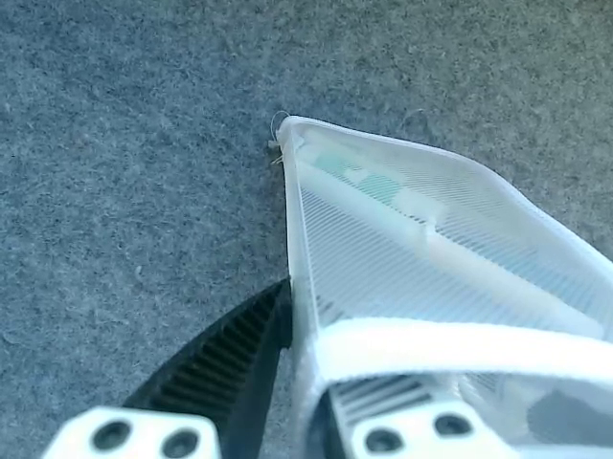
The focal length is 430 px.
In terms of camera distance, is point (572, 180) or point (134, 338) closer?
point (134, 338)

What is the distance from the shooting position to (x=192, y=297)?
26.6 cm

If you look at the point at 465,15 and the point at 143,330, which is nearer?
the point at 143,330

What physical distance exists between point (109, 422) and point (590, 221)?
0.352m

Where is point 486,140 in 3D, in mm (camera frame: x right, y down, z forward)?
(127, -64, 311)

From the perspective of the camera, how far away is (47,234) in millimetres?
252

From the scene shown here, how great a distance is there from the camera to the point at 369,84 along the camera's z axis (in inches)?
11.67

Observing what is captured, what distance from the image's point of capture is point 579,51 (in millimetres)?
332

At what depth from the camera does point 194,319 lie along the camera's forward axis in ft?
0.870

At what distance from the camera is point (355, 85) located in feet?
0.966

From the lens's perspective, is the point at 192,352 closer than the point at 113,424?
No

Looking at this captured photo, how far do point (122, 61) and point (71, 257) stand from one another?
0.401 feet

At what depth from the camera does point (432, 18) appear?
308 mm

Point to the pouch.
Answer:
(421, 249)

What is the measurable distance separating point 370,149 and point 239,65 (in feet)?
0.328

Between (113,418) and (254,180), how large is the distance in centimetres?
21.3

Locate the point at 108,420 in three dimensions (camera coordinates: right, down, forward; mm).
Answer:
(-34, 33, 74)

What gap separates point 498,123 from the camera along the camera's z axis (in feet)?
1.031
